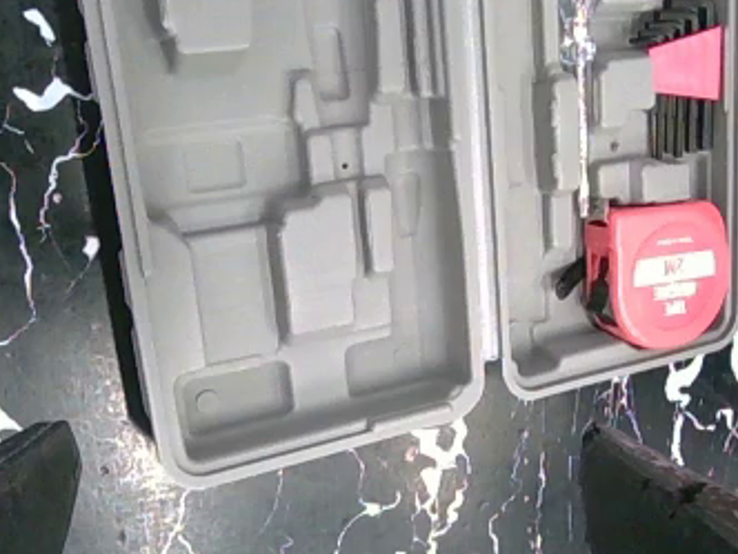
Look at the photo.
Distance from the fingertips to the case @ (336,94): 173 mm.
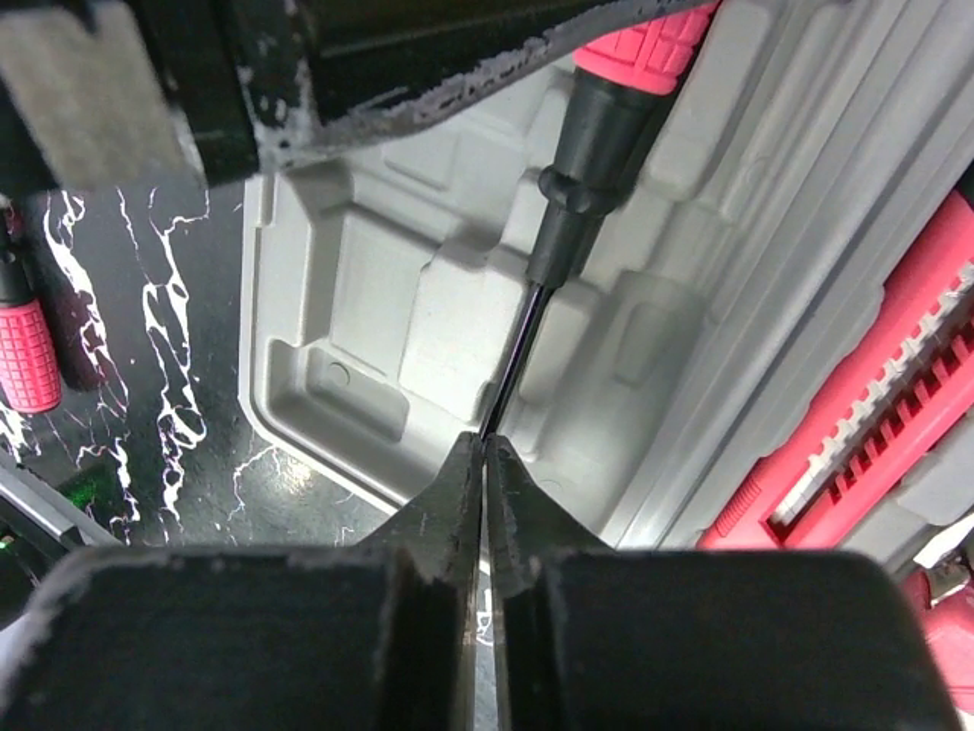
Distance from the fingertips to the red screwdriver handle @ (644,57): 92 mm.
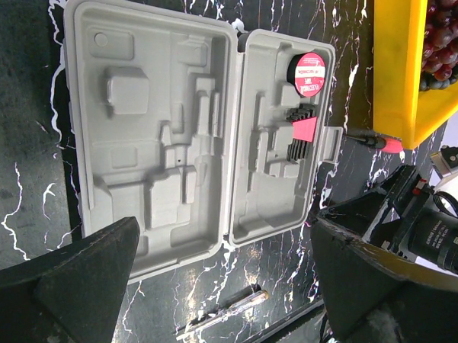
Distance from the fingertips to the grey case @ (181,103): 125 mm.
